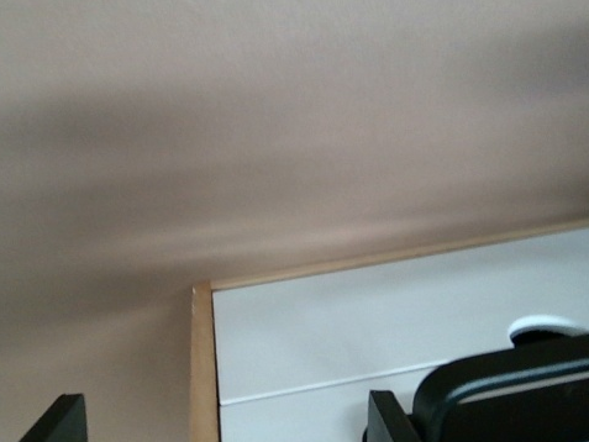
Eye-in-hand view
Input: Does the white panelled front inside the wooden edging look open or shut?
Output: The white panelled front looks shut.
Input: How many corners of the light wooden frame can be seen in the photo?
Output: One corner
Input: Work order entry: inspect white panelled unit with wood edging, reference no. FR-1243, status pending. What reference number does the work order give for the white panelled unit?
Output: FR-1243
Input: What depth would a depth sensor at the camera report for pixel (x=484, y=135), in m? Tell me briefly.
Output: 0.31 m from the camera.
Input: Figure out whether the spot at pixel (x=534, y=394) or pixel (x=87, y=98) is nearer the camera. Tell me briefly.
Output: Should be the spot at pixel (x=534, y=394).
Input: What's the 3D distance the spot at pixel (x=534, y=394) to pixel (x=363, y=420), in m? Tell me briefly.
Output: Around 0.07 m, point to point.
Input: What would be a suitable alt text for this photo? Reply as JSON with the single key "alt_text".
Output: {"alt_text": "Tilted view of a white panelled surface with a light wood edge against a plain beige background, with black gripper parts at the bottom"}
